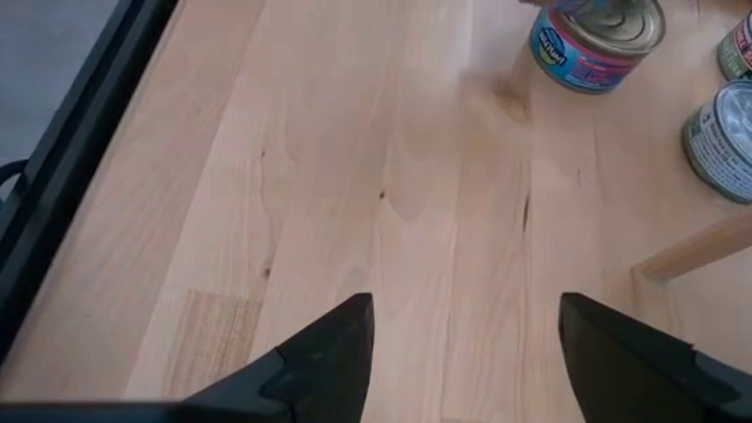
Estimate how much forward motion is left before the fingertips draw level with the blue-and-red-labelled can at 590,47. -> About 22.2 centimetres.
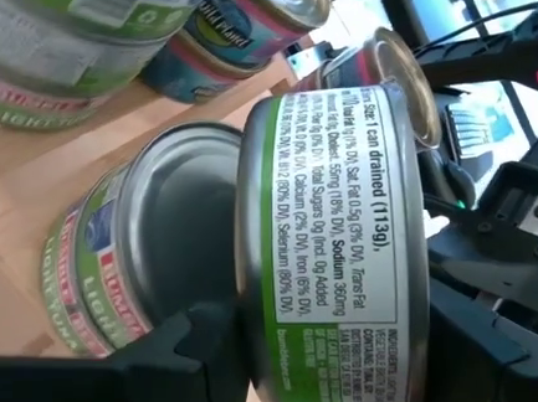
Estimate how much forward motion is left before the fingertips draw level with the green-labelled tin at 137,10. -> About 2.6 centimetres.
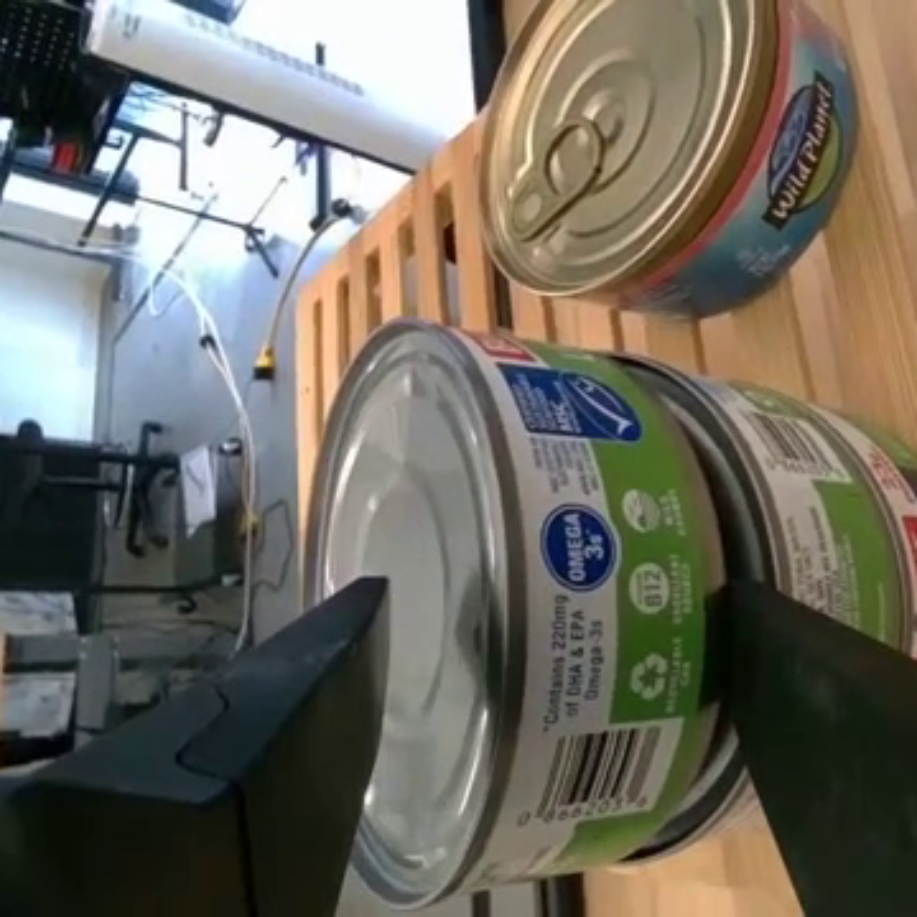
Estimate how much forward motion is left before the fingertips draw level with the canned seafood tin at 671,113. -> About 9.0 centimetres.
